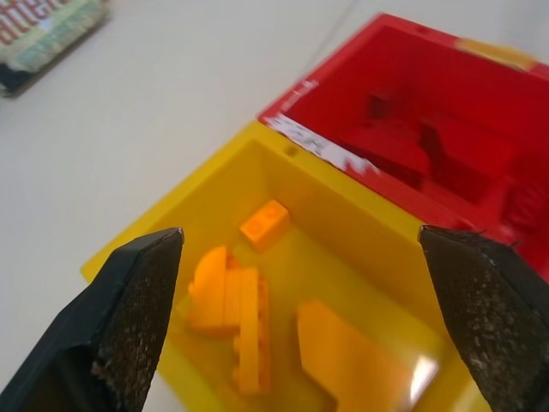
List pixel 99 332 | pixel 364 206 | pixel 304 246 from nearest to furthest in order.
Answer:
pixel 99 332 < pixel 364 206 < pixel 304 246

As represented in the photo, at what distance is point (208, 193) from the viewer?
0.608 feet

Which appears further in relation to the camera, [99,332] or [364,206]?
[364,206]

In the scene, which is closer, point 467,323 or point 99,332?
point 99,332

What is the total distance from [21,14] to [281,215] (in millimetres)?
414

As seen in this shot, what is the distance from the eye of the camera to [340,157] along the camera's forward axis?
6.72 inches

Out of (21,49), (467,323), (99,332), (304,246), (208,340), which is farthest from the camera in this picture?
(21,49)

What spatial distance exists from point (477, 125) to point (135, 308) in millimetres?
227

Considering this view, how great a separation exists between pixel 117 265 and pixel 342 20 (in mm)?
370

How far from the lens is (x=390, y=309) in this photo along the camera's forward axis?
187 millimetres

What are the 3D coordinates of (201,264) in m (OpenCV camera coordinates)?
(-0.042, 0.033, 0.196)

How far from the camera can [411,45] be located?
0.697 feet

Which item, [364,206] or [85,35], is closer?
[364,206]

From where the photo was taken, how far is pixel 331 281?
0.663ft

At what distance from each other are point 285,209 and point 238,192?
0.108 ft

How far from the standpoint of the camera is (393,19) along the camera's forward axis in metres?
0.22

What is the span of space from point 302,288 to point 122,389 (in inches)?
5.87

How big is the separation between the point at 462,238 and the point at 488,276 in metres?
0.02

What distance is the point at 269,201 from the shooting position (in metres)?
0.22

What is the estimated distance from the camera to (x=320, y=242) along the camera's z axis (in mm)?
213

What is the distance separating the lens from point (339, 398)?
0.16 m

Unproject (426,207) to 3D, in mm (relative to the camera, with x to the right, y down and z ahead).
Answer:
(66, 0, 147)

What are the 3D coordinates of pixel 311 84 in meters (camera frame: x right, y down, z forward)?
(0.022, -0.073, 0.202)
